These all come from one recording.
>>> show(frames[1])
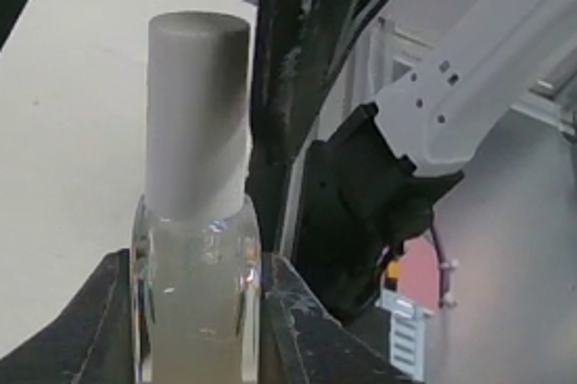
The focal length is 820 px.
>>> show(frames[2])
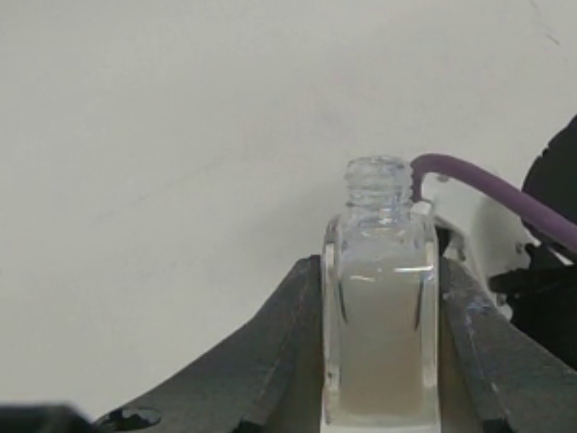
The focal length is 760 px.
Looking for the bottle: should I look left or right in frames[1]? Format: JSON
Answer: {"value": "left"}
